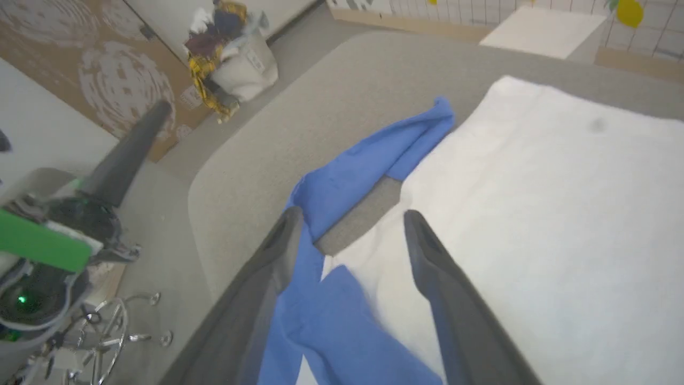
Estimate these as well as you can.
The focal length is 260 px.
Question: please estimate depth for the spot at (179, 283)
Answer: ~1.288 metres

Question: Can you measure the spot at (179, 283) to the spot at (619, 33)?
Answer: ~1.822 metres

Question: Farther one, the spot at (619, 33) or the spot at (319, 362)?
Answer: The spot at (619, 33)

Question: What distance separates the spot at (367, 291) from the spot at (377, 310)?
Answer: ~0.016 metres

Question: Which is more close to camera, the spot at (377, 310) or the spot at (386, 128)?
Answer: The spot at (377, 310)

